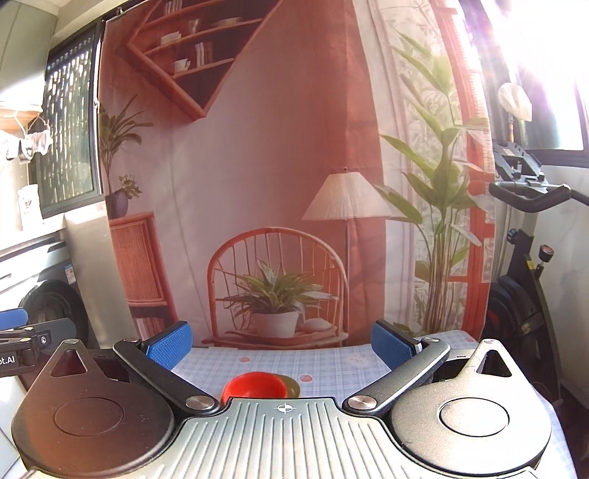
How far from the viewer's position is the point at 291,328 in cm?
83.7

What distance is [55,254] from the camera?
3.777 ft

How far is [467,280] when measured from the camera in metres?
0.738

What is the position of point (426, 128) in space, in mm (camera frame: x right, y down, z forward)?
(406, -362, 637)

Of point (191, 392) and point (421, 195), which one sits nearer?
point (191, 392)

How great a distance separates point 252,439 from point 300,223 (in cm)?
71.5

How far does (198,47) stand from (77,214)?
1.154 m

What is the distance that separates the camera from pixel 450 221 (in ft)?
2.302

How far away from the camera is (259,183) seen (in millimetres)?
726

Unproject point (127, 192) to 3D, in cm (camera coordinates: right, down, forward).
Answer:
(-49.0, -20.6, 76.4)

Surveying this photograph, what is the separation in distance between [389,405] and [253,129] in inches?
29.32

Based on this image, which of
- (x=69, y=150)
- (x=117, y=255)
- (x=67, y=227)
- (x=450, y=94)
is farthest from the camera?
(x=69, y=150)

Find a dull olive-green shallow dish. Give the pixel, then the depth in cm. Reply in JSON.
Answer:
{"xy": [290, 385], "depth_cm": 52.9}

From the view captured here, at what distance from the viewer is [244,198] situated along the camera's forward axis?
2.430 feet

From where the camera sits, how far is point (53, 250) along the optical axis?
3.732 ft

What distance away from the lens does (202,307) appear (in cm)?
85.1

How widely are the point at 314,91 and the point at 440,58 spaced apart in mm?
426

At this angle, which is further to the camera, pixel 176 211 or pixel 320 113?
pixel 176 211
